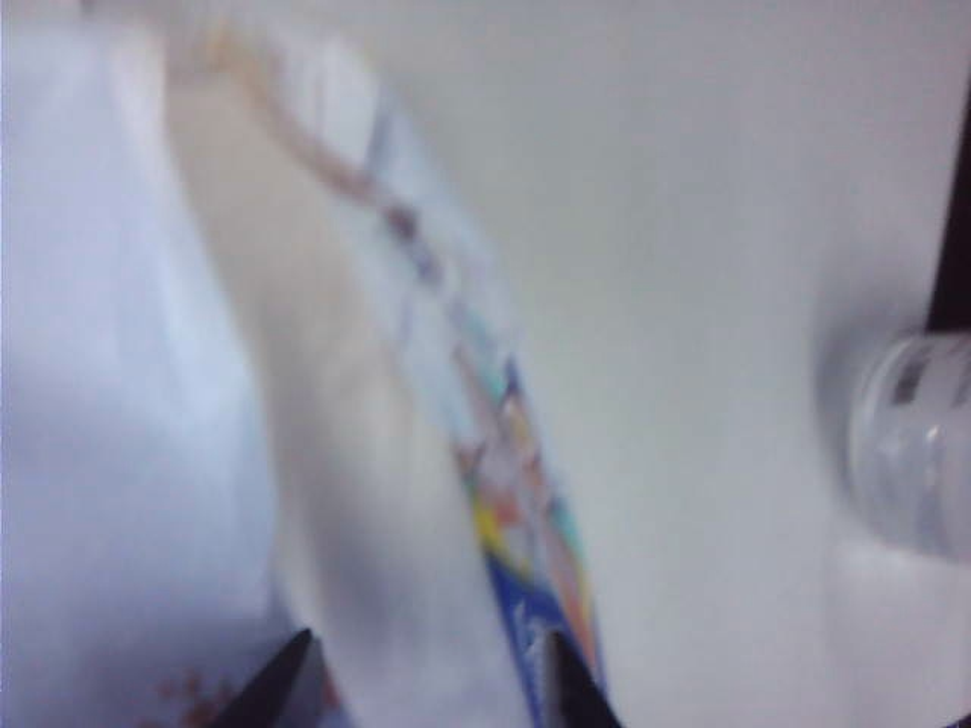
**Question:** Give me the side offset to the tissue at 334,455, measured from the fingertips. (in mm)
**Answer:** Left by 31 millimeters

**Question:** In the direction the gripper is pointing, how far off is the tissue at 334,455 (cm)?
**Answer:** 6.9 centimeters

